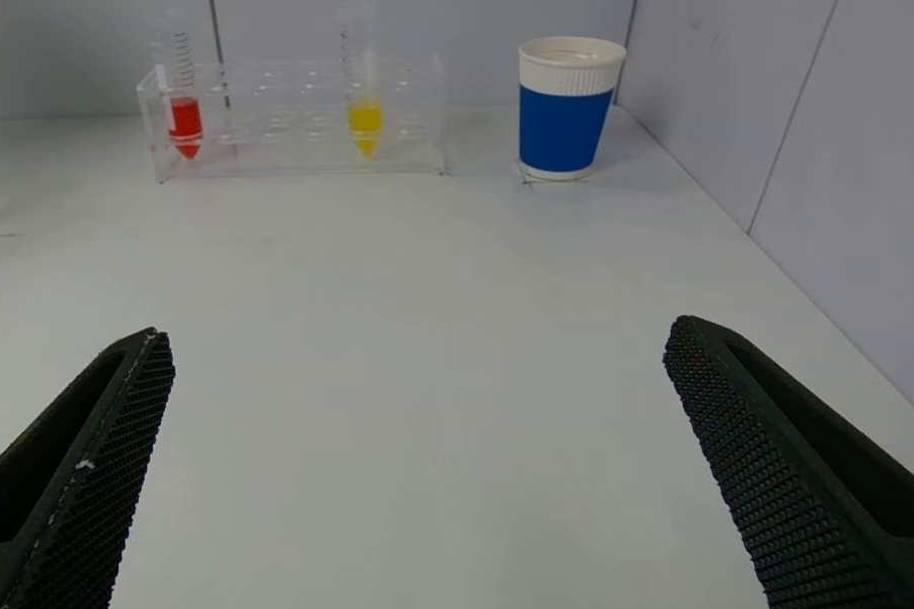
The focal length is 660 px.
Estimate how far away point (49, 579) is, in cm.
7.7
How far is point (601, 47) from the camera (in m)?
0.49
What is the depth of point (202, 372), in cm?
34.2
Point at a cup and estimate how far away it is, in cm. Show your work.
Position in the image: (571, 66)
Edges: (520, 109), (607, 109)
Apparent size = 607 - 520 = 87 px
Physical size: about 6.3 cm
Distance = focal length * physical size / apparent size = 660 * 6.3 / 87 = 47.8 cm
